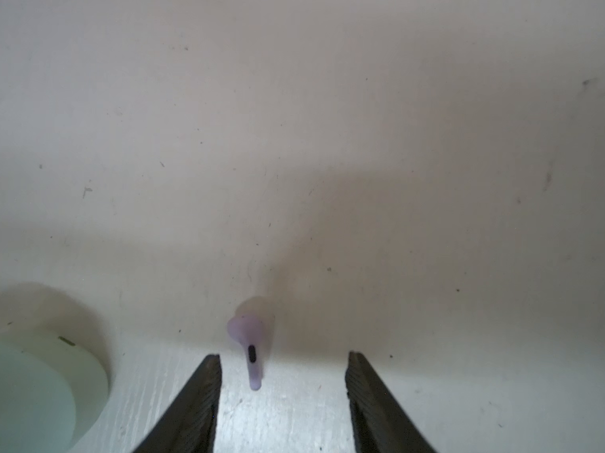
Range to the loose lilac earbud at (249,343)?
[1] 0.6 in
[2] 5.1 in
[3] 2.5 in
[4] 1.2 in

2

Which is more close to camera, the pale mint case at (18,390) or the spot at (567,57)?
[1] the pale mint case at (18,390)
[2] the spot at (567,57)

1

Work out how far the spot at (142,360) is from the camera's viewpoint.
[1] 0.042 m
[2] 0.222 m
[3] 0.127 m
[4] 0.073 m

3

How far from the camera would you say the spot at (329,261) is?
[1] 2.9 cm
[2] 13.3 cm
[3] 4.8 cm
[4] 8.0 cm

2

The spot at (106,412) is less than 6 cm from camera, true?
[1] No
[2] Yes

1

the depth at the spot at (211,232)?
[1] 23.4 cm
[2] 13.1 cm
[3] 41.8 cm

2

